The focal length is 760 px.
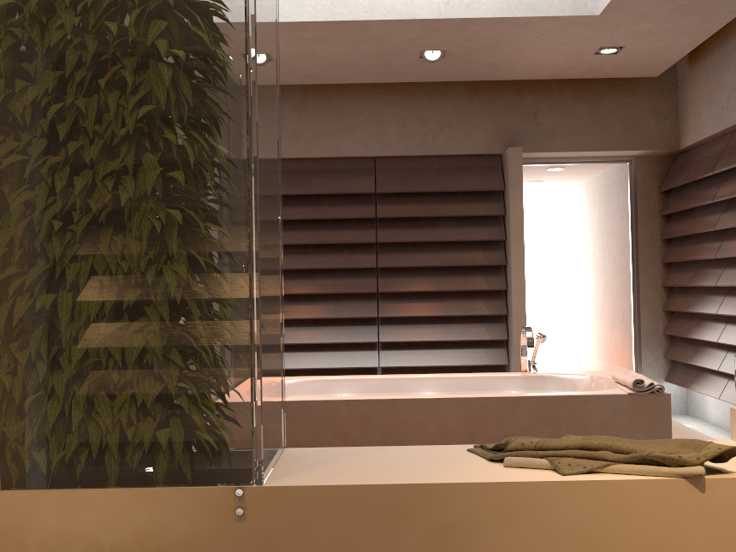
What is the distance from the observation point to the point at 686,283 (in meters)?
5.54

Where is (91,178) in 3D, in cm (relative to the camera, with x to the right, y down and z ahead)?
(-54, -19, 150)

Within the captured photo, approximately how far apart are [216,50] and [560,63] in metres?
4.16

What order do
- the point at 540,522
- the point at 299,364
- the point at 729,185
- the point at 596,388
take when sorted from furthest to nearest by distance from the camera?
1. the point at 299,364
2. the point at 729,185
3. the point at 596,388
4. the point at 540,522

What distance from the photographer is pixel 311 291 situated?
5756 mm

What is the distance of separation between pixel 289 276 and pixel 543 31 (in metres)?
2.57

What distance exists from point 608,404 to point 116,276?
2453 millimetres

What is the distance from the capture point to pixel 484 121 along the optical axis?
5828 millimetres

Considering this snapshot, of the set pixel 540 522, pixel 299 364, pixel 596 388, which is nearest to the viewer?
pixel 540 522

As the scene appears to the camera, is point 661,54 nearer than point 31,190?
No

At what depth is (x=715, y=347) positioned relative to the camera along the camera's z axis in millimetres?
5252

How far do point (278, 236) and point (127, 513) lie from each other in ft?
2.20

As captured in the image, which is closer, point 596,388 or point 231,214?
point 231,214

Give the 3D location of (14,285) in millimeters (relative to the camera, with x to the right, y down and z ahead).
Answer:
(-693, 18, 1495)

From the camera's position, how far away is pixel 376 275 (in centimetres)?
582

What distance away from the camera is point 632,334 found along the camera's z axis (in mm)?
6069

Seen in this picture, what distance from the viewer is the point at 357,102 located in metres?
5.85

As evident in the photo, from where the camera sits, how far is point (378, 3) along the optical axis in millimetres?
4274

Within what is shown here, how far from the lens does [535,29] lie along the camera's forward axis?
4.48 meters

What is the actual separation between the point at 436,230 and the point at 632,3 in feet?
7.34

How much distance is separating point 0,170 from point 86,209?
0.61 feet

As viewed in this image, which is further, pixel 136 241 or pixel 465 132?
pixel 465 132

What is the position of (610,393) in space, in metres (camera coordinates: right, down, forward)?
(1.07, 0.52, 3.34)
